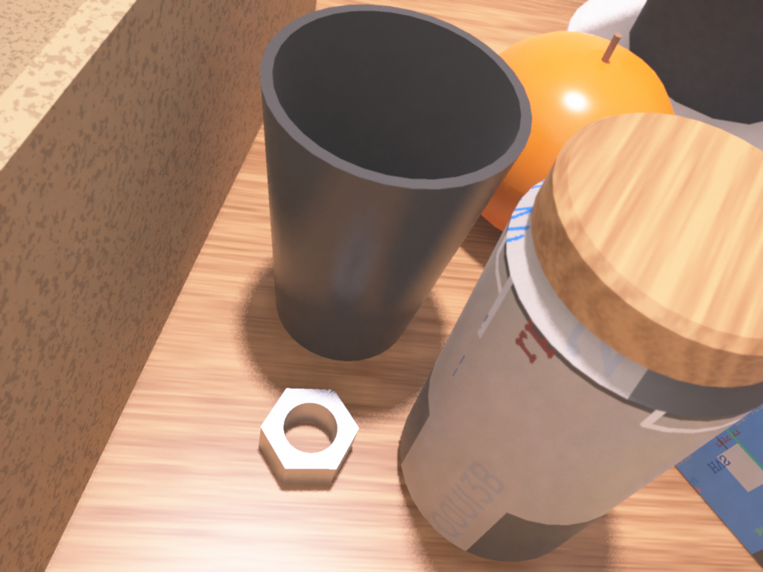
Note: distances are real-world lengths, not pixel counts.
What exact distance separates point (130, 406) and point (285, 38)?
0.121 metres

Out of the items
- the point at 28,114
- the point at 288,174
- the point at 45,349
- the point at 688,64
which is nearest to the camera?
the point at 28,114

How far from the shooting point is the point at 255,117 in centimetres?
28.4

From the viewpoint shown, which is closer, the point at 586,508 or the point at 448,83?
the point at 586,508

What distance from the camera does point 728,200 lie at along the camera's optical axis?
130 millimetres

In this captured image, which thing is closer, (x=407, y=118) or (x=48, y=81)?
(x=48, y=81)

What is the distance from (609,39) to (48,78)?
0.276 meters

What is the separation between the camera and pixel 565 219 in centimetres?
12.1

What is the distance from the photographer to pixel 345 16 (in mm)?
191

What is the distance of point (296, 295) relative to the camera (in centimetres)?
21.5

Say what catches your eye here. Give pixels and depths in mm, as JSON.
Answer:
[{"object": "jar", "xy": [596, 337], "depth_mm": 125}]

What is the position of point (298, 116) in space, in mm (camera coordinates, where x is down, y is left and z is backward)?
(-50, 24, -204)

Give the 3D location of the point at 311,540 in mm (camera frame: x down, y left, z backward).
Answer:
(75, 20, -203)

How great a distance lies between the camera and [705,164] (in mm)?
135

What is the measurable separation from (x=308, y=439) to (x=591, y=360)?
0.392 ft

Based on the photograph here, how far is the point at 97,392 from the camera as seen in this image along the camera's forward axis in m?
0.186

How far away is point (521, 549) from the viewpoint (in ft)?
0.636

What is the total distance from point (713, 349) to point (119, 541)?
0.162 metres
